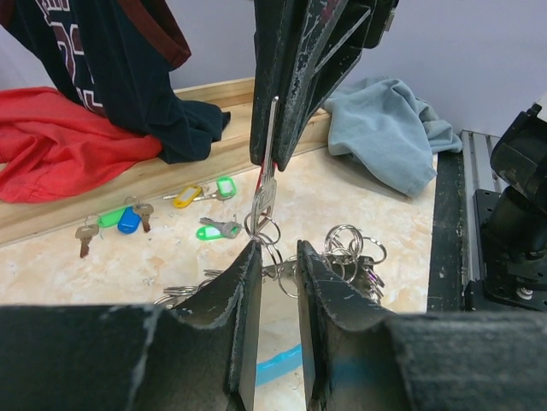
<question>is the gripper right of the grey-blue cloth at (390, 130)</question>
<answer>nope</answer>
<question>how much to nudge the hand left or right for the dark garment at (108, 53)
Roughly is fine.</question>
<answer>Maybe 17 cm left.</answer>
<question>So how far away from us is the dark garment at (108, 53) in this picture? Roughly is fine.</question>
<answer>About 32 cm.</answer>
<question>Estimate the straight-line distance from the gripper tips to the red cloth at (61, 150). Roughly is fine.</question>
<answer>Distance is 34 cm.</answer>
